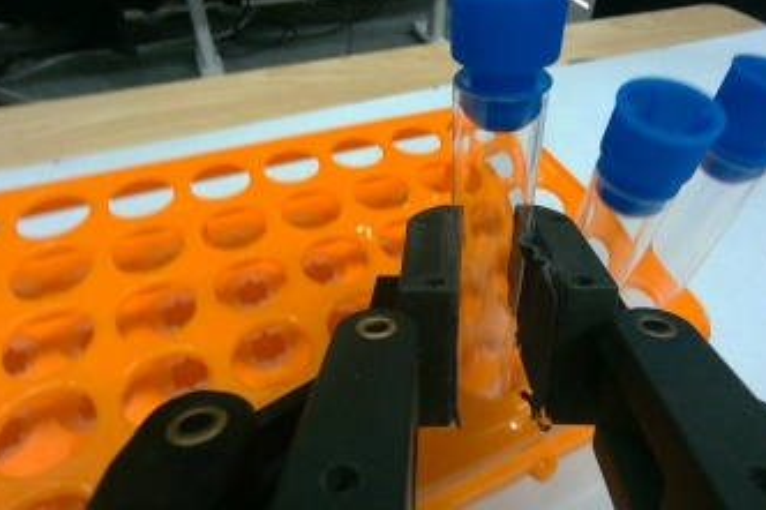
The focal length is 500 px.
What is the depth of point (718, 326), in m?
0.193
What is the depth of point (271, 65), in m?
1.568
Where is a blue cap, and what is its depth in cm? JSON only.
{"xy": [667, 123], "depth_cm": 7.7}
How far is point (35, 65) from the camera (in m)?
1.459
